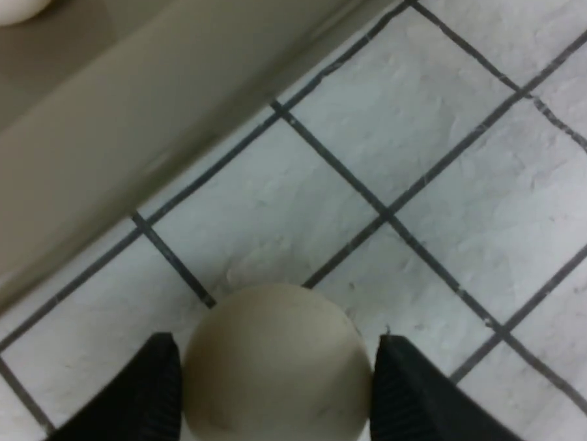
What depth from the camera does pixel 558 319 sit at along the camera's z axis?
145mm

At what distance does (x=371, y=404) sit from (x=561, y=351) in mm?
53

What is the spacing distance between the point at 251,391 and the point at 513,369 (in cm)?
6.6

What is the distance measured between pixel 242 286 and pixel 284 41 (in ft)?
0.305

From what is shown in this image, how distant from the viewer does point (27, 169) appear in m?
0.057

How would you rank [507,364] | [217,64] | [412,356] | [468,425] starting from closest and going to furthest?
[217,64] < [468,425] < [412,356] < [507,364]

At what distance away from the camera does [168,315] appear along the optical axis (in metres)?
0.143

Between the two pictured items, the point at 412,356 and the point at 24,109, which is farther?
the point at 24,109

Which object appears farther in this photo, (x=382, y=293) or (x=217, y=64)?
(x=382, y=293)

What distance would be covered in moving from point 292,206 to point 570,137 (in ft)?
0.238

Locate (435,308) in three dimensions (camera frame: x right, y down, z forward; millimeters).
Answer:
(35, 22, 145)

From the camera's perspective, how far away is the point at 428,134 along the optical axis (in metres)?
0.157

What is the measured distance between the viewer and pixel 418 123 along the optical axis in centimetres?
15.8

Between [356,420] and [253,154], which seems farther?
[253,154]

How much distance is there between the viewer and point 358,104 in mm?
159

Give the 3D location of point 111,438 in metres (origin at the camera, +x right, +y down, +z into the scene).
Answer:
(-0.025, 0.029, 0.078)

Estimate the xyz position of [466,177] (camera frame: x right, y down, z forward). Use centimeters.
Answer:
(4.4, -1.1, 15.4)

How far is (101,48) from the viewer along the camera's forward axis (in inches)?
6.15

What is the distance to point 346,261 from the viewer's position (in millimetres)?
148

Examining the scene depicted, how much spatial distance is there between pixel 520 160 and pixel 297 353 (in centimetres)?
8.0

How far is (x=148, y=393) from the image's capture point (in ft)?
0.297

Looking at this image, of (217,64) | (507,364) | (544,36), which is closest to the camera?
(217,64)

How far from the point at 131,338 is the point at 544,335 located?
0.099 meters
